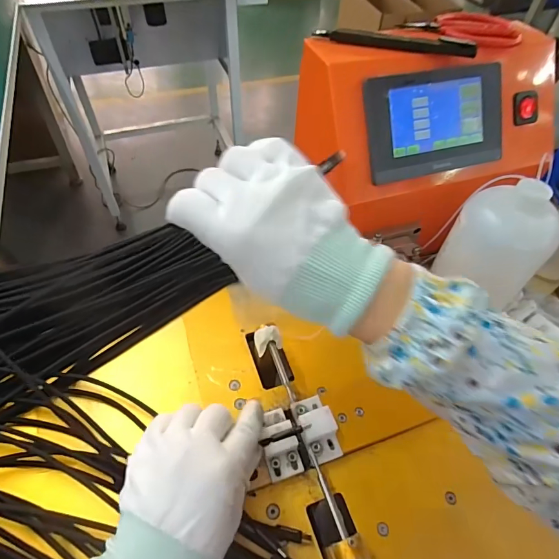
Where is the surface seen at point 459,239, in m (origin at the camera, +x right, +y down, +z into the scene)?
(0.164, -0.036, 0.350)

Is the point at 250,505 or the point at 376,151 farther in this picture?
the point at 376,151

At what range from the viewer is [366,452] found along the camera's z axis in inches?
12.08

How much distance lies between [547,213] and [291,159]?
0.23 m

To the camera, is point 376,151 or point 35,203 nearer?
point 376,151

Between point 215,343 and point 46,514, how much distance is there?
0.17 meters

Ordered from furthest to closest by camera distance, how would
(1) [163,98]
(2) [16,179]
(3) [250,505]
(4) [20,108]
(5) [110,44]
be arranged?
1. (1) [163,98]
2. (2) [16,179]
3. (4) [20,108]
4. (5) [110,44]
5. (3) [250,505]

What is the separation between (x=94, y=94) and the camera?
212.4cm

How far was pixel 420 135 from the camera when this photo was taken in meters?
0.34

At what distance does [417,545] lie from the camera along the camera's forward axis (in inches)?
11.00

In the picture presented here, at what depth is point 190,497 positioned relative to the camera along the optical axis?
21.7cm

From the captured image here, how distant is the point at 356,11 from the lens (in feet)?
6.21

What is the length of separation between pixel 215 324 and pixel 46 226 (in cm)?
156.3

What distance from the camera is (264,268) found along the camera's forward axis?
0.20 metres

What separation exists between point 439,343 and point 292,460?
0.530ft

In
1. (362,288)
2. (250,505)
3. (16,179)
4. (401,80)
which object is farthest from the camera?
(16,179)

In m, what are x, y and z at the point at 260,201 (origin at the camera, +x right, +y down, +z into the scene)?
(-0.010, -0.040, 0.197)

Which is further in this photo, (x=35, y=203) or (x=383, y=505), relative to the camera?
(x=35, y=203)

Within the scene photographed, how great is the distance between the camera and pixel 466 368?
20.2 centimetres

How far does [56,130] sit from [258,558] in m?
1.60

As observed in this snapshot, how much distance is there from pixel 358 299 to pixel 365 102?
7.64 inches

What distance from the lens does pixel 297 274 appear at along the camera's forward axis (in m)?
0.20

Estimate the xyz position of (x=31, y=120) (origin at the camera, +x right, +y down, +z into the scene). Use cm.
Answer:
(-87.9, -56.4, 136.0)
